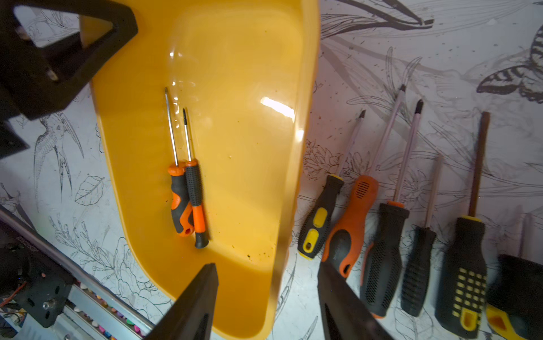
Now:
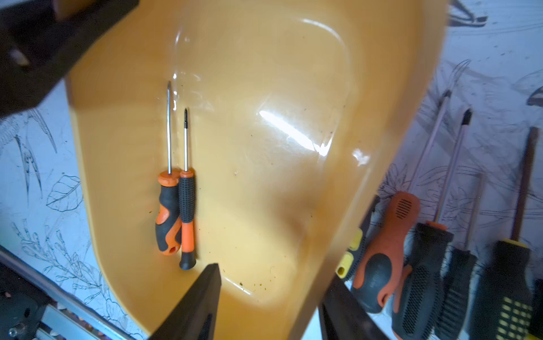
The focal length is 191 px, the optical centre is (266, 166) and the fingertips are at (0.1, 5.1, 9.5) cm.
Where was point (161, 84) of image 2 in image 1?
[162, 90]
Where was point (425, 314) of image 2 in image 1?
[383, 284]
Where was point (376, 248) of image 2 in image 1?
[339, 226]
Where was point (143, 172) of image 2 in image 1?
[156, 166]
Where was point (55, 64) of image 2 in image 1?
[77, 79]
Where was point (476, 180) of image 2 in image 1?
[434, 163]
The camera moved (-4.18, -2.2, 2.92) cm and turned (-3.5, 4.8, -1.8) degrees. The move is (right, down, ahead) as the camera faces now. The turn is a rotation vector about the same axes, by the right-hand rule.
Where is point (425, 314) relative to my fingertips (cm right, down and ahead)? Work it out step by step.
Same point in image 1: (383, 284)
Lens distortion: small
Corrected for the turn = (383, 284) rotated by (3.5, -4.8, 1.8) degrees = (355, 267)
Disparity in x = 355 - 425 = -70 px
Pixels from centre = 355 - 266 = 89 px
Depth = (focal length * move right - pixels from centre * move ahead) / disparity = (191 * (-4.18) - 89 * 2.92) / (-70) = (-798.38 - 259.88) / (-70) = -1058.26 / (-70) = 15.1 cm
Right of the camera: about 12.6 cm
Down from the camera: about 10.9 cm
Offset = (right, down, depth) - fingertips = (12.6, 10.9, 15.1) - (0.1, 5.1, 9.5) = (12.5, 5.8, 5.6) cm
Would the fingertips close on that exact spot? no
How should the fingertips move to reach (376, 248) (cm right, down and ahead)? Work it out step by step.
Same point in image 1: (339, 226)
Lens distortion: small
Corrected for the turn = (339, 226) rotated by (3.5, -4.8, 1.8) degrees = (318, 214)
Disparity in x = 318 - 376 = -58 px
Pixels from centre = 318 - 266 = 52 px
Depth = (focal length * move right - pixels from centre * move ahead) / disparity = (191 * (-4.18) - 52 * 2.92) / (-58) = (-798.38 - 151.84) / (-58) = -950.22 / (-58) = 16.4 cm
Right of the camera: about 9.5 cm
Down from the camera: about 6.6 cm
Offset = (right, down, depth) - fingertips = (9.5, 6.6, 16.4) - (0.1, 5.1, 9.5) = (9.4, 1.5, 6.9) cm
Would the fingertips close on that exact spot? no
